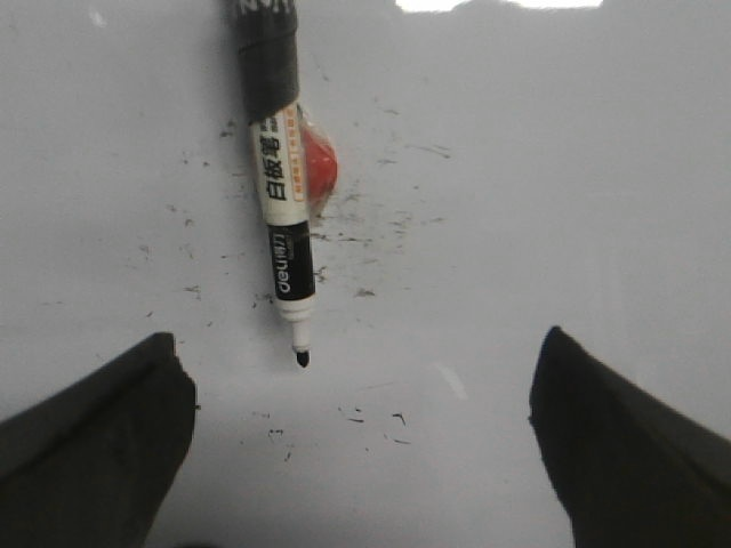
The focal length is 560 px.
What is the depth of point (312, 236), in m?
0.218
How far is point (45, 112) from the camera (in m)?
0.199
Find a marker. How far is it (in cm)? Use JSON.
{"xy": [267, 22], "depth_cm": 16.5}
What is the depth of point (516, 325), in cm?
23.5
